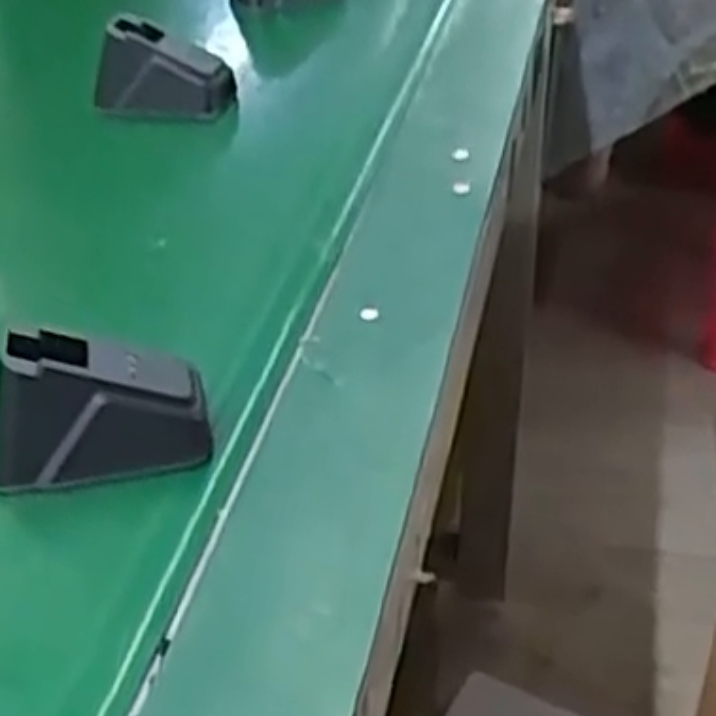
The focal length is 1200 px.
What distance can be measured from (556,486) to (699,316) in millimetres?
594

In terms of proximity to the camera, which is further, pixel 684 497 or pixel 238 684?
pixel 684 497

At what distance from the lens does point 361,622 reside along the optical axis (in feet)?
1.051

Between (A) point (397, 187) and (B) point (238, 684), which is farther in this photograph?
(A) point (397, 187)

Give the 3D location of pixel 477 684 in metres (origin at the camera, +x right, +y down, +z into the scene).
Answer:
(0.118, 0.322, 1.173)

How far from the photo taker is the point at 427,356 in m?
0.425

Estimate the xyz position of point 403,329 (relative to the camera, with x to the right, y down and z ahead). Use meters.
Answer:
(0.016, -0.010, 0.438)

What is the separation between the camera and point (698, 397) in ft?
5.167

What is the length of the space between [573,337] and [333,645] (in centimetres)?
129.6

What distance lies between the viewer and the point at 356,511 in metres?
0.351

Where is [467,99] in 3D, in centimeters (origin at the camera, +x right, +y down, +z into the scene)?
(5.4, -12.7, 60.4)

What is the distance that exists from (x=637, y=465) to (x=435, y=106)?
3.220 ft

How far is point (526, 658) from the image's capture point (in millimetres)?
1294

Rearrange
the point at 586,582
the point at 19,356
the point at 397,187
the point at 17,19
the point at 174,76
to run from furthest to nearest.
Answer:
the point at 586,582
the point at 17,19
the point at 174,76
the point at 397,187
the point at 19,356

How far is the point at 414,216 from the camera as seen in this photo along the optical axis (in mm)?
517

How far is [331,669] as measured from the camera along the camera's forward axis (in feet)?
1.003

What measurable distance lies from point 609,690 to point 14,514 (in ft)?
3.424

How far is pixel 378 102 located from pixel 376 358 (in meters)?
0.485

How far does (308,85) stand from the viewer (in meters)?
0.798

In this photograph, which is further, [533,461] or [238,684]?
[533,461]

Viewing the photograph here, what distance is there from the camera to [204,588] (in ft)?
1.067

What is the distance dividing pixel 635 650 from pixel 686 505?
257 millimetres

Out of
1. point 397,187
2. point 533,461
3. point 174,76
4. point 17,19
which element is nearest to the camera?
point 397,187
